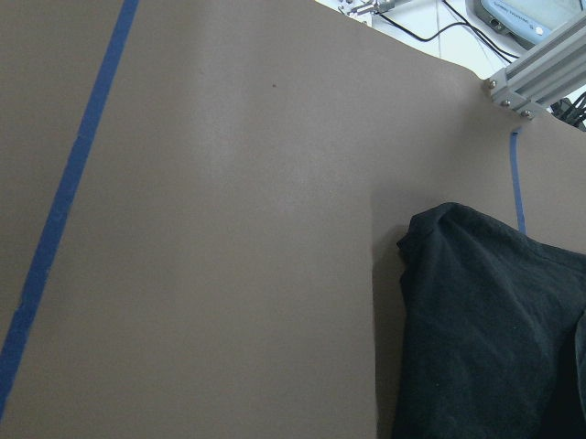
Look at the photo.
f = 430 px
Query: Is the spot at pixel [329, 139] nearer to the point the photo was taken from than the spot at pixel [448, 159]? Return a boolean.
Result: True
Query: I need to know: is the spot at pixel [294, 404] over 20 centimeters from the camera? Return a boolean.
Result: True
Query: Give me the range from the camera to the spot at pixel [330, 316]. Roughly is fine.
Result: 31 centimeters
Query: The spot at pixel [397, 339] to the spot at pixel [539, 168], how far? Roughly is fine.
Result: 29 centimeters
